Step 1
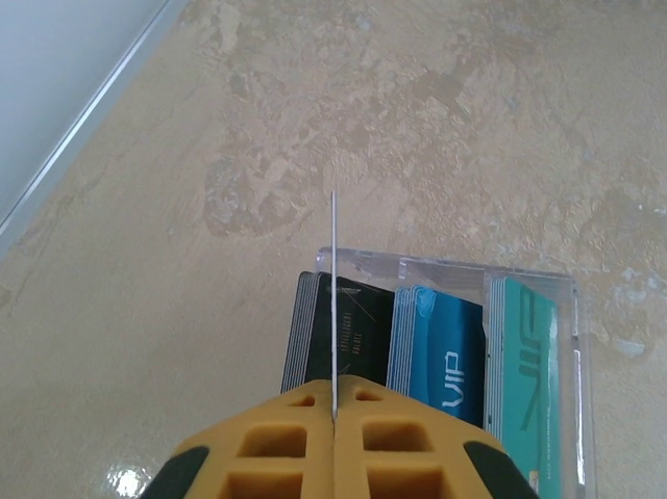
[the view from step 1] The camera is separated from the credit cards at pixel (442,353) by 15.4 cm.
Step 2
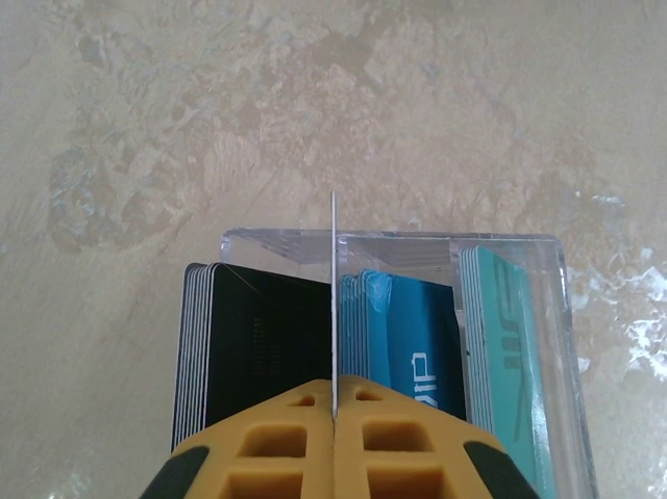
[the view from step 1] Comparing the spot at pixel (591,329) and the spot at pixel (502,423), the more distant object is the spot at pixel (591,329).
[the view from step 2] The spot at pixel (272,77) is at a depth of 20.4 cm.
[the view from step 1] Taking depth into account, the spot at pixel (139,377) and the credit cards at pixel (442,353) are 18.0 cm apart.
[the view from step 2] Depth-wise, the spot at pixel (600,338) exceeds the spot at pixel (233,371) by 5.9 cm.
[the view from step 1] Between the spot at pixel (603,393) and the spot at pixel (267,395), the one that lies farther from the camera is the spot at pixel (267,395).
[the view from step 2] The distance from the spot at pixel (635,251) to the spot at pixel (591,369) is 5.2 cm.
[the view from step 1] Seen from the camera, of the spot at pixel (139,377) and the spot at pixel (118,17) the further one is the spot at pixel (118,17).
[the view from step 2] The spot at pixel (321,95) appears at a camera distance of 19.9 cm.
